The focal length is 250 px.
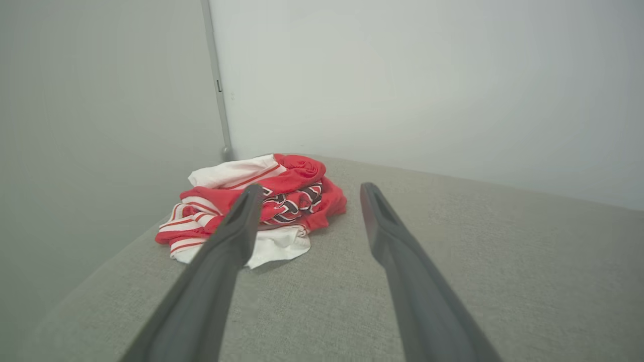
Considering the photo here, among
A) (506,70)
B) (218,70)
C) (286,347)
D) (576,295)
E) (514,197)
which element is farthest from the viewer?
(218,70)

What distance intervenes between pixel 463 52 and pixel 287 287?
0.611 metres

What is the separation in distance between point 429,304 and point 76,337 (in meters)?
0.319

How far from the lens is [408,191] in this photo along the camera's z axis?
0.409 m

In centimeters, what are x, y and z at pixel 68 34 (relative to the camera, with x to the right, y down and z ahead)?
(-47.1, -25.6, 42.5)

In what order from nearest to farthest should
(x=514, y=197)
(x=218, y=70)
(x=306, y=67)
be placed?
(x=514, y=197) < (x=306, y=67) < (x=218, y=70)

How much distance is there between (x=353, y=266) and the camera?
267 millimetres

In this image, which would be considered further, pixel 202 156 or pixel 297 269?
pixel 202 156

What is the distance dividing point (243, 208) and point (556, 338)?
0.288 meters

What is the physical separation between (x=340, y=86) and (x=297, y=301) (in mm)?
578

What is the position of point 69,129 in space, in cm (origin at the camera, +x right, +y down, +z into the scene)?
(-48.6, -8.3, 44.8)

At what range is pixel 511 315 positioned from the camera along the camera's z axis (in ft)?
0.717

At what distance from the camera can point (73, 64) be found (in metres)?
0.440

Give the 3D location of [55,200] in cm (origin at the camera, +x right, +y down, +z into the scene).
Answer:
(-50.3, 5.3, 43.7)

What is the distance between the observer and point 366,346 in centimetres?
20.0

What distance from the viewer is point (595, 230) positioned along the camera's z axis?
1.070 feet

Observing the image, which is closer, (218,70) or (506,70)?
(506,70)

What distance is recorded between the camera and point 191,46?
67.5 centimetres

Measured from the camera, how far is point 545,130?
1.816 ft

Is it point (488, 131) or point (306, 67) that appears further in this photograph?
point (306, 67)

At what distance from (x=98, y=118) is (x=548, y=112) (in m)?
0.980

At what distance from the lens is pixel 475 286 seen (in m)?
0.245

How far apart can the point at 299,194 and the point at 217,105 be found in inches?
25.56
